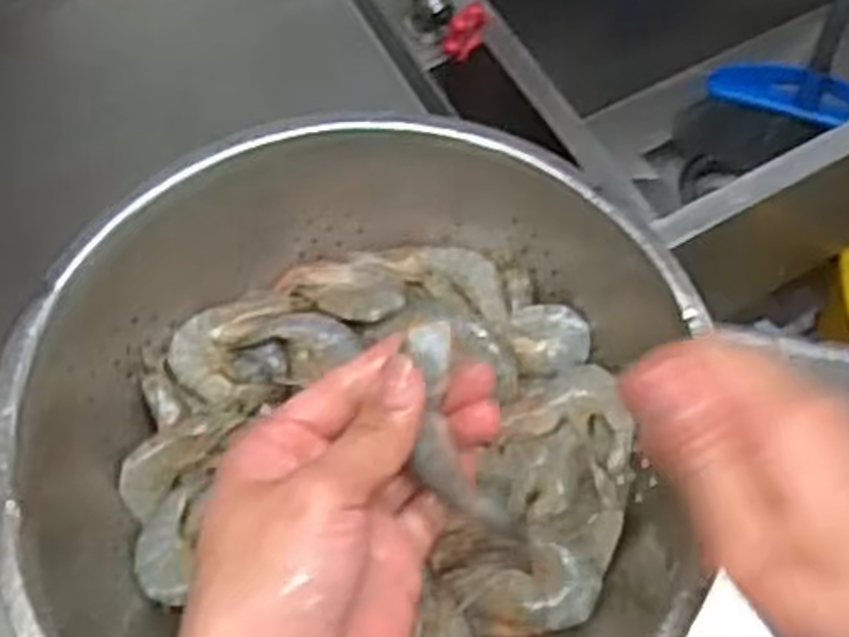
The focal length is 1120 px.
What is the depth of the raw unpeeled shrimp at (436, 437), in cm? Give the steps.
Endpoints: (423, 323), (494, 532)
Real size ≈ 8.2 cm
Apparent size = √((494 - 423)² + (532 - 323)²) = 221 px
Distance from the camera = focal length × real size / apparent size = 1120 × 8.2 / 221 = 41.6 cm
